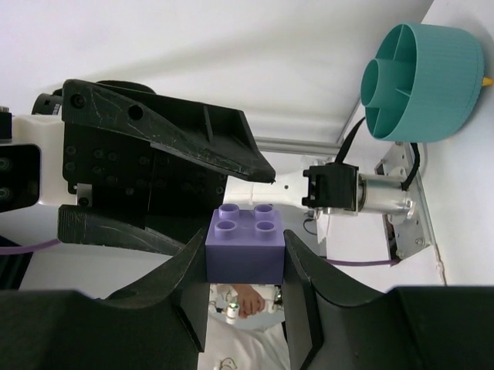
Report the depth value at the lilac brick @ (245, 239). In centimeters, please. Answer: 11.9 cm.
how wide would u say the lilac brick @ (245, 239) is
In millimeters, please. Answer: 31 mm.
